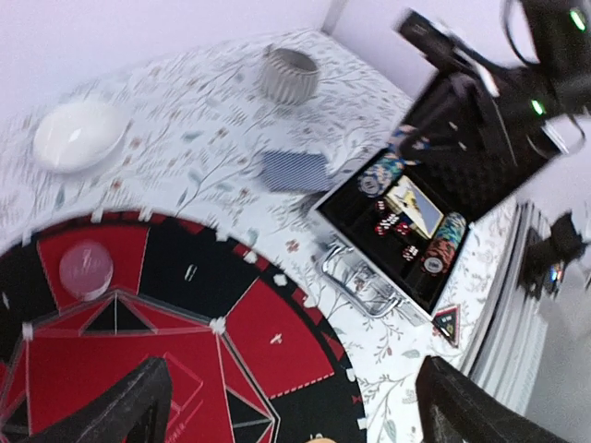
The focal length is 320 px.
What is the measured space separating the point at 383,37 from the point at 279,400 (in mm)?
827

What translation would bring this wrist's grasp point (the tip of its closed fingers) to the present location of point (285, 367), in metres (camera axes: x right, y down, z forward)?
(-0.008, 0.101, 0.202)

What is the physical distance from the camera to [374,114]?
23.54 inches

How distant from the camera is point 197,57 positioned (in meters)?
0.535

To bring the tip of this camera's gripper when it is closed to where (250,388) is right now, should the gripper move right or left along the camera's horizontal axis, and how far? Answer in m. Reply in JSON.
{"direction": "left", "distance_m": 0.041}

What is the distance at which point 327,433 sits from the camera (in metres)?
0.268

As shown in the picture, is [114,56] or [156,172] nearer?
[156,172]

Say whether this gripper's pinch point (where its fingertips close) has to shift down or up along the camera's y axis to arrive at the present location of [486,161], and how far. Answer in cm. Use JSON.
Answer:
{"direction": "up", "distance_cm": 10.0}

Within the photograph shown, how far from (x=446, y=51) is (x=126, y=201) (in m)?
0.363

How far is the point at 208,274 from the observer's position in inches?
12.80

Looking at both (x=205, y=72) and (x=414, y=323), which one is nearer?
(x=414, y=323)

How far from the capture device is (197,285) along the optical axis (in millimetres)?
315

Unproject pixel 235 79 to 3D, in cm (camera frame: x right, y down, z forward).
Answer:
(-10.5, -24.9, 52.6)

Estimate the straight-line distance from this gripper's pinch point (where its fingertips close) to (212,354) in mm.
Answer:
220

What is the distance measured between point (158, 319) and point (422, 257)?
0.337 m

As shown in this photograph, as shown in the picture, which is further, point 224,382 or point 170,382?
point 224,382

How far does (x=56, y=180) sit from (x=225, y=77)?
34.0 cm

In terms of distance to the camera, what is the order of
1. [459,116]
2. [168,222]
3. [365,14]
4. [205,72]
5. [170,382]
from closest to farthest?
[170,382]
[459,116]
[168,222]
[205,72]
[365,14]

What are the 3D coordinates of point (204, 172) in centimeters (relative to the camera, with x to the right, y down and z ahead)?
(-11.5, -5.9, 39.8)

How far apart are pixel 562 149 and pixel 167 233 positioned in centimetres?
49.3

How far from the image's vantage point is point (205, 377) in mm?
267

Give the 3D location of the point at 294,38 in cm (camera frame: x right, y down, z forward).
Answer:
(0.3, -44.3, 69.3)

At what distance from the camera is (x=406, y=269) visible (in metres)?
0.394

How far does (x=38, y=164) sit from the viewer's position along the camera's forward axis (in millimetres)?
322

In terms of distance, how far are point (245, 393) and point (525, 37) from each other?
807 mm

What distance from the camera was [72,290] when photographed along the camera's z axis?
262 millimetres

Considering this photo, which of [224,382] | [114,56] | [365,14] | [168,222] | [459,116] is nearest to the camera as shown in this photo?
[459,116]
